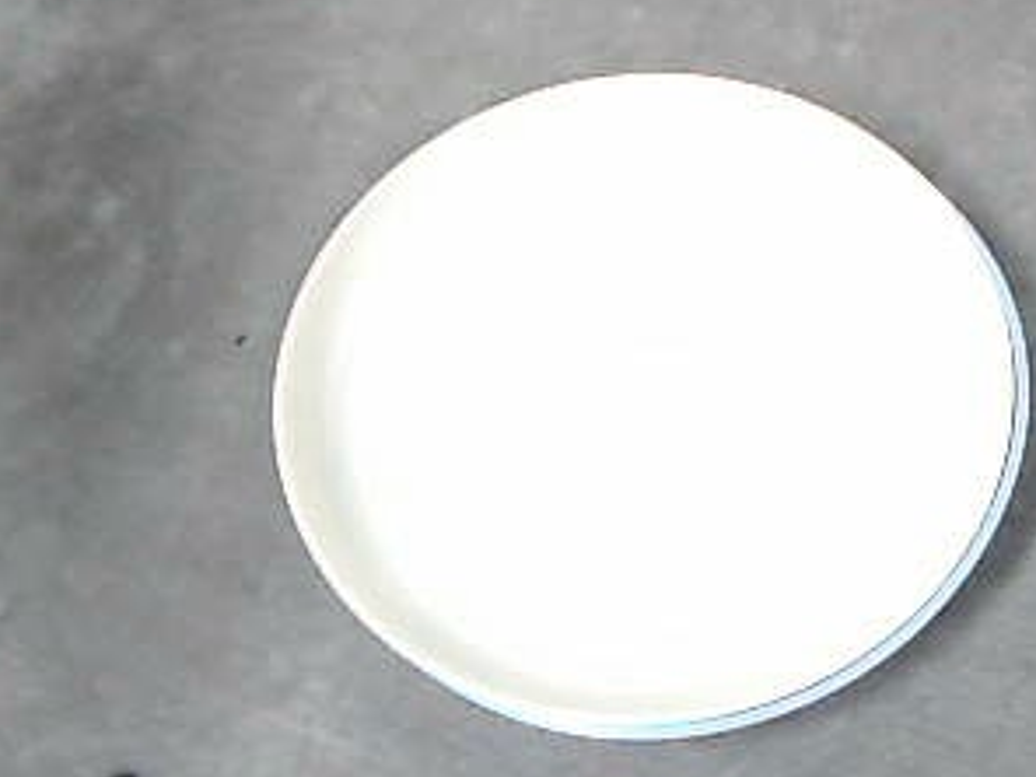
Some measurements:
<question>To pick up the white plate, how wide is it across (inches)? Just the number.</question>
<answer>7.9</answer>
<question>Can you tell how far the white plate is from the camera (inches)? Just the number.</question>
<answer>18.3</answer>
